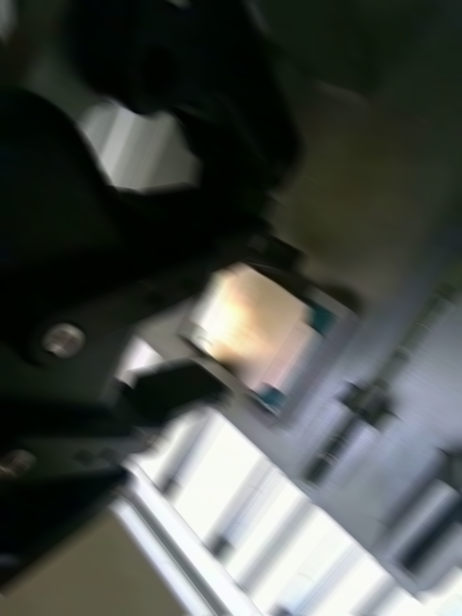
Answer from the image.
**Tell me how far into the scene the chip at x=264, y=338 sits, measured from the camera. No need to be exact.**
15cm

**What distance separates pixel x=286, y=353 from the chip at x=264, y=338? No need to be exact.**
1cm

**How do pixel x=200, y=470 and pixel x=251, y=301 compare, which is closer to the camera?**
pixel x=251, y=301

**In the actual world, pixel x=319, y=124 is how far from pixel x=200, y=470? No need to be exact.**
17cm

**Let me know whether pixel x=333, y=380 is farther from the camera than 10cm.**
yes

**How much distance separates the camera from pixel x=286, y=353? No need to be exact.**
15cm

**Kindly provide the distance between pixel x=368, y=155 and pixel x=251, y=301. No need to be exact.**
7cm

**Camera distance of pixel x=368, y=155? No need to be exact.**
14cm

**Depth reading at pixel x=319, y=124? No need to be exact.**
15cm

